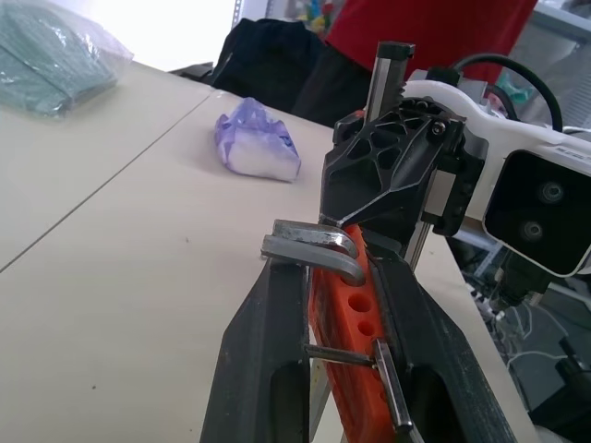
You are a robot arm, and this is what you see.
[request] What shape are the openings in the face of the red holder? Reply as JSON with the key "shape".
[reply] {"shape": "round"}
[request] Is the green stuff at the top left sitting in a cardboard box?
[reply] No, it's in a clear plastic bag.
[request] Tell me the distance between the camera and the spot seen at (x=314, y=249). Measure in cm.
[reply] 7.5 cm
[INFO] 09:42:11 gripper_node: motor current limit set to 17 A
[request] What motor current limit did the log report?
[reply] 17 A
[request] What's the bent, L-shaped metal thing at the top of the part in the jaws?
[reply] A hex key
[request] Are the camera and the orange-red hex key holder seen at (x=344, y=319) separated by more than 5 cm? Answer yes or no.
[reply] yes
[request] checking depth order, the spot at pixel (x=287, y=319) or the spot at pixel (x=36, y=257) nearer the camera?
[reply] the spot at pixel (x=287, y=319)
